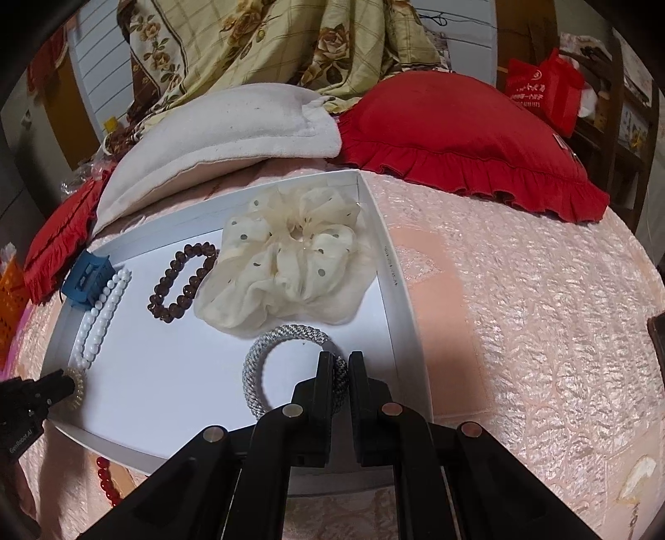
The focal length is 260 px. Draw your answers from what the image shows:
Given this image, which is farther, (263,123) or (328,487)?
(263,123)

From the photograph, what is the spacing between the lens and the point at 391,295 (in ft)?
0.461

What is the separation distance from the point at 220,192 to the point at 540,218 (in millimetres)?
370

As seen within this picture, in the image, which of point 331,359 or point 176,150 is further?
point 176,150

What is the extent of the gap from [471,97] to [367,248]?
0.251 metres

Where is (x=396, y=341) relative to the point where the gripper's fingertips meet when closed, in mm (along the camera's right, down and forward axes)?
(32, -12, 2)

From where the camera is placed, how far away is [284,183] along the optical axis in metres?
0.197

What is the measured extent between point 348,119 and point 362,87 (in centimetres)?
47.8

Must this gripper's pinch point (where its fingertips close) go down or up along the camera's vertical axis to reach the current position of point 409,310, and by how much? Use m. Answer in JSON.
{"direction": "up", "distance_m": 0.030}

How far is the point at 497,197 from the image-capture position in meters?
0.211

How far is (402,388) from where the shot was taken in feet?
0.399

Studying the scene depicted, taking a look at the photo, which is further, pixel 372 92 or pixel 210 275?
pixel 372 92

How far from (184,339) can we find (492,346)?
0.658 ft

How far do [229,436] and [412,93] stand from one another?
1.215 ft

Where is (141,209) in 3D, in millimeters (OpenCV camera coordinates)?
(-310, -136, 307)

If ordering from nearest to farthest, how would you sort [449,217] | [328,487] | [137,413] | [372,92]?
[328,487] → [137,413] → [449,217] → [372,92]

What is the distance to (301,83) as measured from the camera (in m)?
0.566

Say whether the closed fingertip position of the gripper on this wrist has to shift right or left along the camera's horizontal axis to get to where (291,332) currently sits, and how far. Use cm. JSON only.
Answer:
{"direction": "left", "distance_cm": 2.6}

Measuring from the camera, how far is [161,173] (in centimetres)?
24.1

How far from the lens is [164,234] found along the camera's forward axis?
0.720 ft

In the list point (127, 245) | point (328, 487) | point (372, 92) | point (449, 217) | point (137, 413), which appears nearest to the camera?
point (328, 487)

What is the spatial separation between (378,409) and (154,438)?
0.146 metres

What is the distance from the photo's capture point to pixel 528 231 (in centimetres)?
18.0

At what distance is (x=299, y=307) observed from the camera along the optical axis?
0.459 feet

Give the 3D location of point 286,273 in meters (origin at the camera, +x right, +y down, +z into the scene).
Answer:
(-0.026, -0.012, 0.134)

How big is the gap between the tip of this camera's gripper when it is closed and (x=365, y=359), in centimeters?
1.7

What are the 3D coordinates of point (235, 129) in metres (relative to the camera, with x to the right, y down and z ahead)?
(-0.110, -0.183, 0.224)
